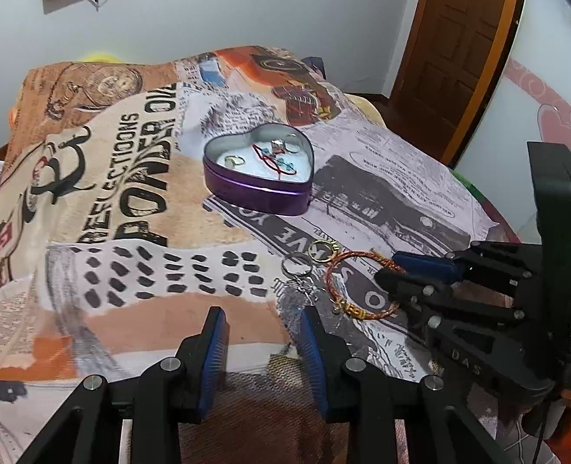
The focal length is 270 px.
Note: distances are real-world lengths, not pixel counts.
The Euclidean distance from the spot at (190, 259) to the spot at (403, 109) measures two hundred twenty-one centimetres.
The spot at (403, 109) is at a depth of one hundred eighty-four centimetres.
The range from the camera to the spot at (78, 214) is sixteen centimetres.
